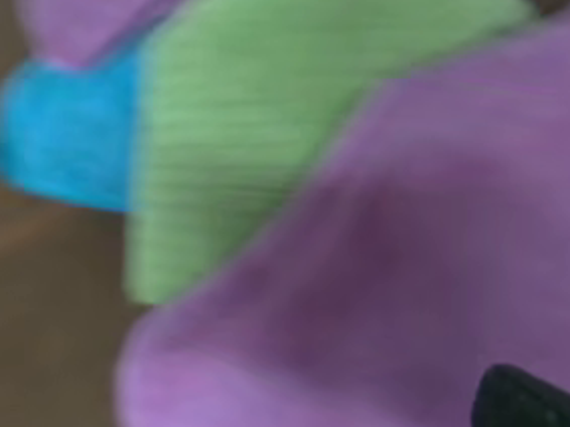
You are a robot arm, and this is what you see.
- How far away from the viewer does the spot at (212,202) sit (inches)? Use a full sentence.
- Measured from the camera, the spot at (212,202) is 8.7 in away.
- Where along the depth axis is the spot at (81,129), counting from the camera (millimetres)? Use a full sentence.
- The distance from the camera to the spot at (81,129) is 297 mm.
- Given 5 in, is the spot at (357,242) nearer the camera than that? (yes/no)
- No.
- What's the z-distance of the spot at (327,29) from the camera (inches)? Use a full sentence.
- Relative to the camera, the spot at (327,29) sits at a depth of 8.1 in.
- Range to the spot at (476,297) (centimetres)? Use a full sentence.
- The depth of the spot at (476,297) is 22.4 cm.
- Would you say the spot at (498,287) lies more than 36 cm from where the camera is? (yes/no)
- No.
